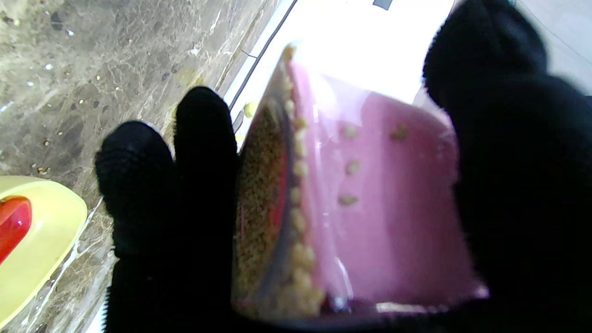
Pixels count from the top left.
<question>Please compute the straight-line distance between the spot at pixel (67, 308) and the spot at pixel (188, 46). In cm, please. No need to be exact. Leave out the unit.</question>
<answer>36</answer>
<question>From where this photo was taken, how far away is the spot at pixel (373, 79)? In cm, please. No need to be exact. Leave out the unit.</question>
<answer>53</answer>
<question>Estimate the camera's range to the spot at pixel (170, 94). In cm, please. No need to be exact. Leave out the unit.</question>
<answer>31</answer>
<question>Tell me: the spot at pixel (67, 308) or the spot at pixel (44, 193), which is nearer the camera?</question>
<answer>spot at pixel (44, 193)</answer>
<question>Please report the distance between the lens and the spot at pixel (188, 46). In cm, please. No need to be exact. Leave out the unit.</question>
<answer>29</answer>
